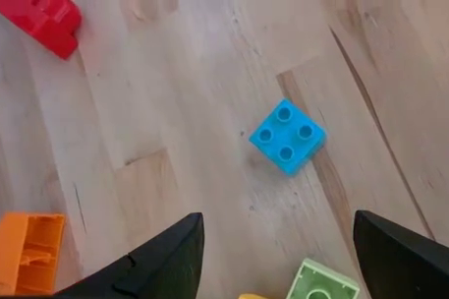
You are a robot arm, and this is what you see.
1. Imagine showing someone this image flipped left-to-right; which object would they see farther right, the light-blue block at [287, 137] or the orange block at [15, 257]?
The orange block.
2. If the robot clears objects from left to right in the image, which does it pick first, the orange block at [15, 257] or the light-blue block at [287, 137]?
The orange block.
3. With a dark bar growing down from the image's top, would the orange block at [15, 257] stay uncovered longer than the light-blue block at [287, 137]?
Yes.
